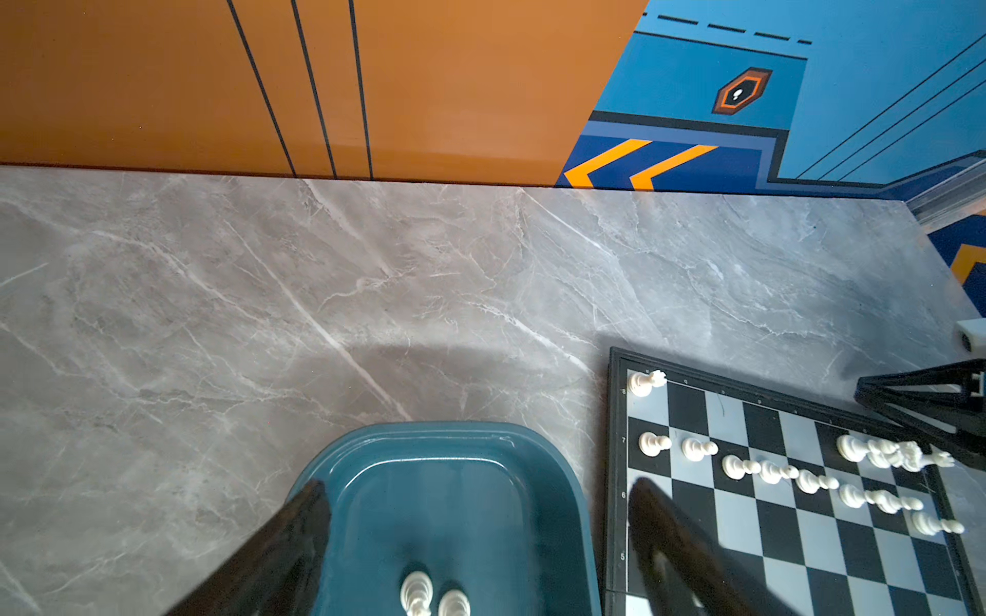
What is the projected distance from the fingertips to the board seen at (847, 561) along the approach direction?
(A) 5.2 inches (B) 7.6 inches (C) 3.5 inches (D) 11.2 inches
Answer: C
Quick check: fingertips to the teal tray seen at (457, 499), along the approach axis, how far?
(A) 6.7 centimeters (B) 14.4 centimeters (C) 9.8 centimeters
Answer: C
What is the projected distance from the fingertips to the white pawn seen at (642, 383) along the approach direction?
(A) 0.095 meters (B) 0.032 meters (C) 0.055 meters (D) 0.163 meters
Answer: D
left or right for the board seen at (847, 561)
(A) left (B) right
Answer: B
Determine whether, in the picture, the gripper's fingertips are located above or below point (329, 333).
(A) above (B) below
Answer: B
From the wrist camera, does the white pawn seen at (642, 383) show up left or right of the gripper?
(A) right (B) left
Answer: A
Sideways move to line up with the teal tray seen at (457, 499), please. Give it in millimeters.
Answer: left 14 millimeters
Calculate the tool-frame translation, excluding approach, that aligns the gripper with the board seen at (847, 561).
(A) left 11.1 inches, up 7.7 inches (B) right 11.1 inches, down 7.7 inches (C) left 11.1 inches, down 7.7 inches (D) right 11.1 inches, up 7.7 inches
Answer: B
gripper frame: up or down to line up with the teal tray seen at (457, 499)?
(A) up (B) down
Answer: B
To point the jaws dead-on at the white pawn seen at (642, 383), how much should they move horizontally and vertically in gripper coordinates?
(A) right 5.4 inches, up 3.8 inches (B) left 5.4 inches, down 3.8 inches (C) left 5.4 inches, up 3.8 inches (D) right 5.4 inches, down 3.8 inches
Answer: D
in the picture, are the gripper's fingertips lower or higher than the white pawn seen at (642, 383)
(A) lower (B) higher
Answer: A
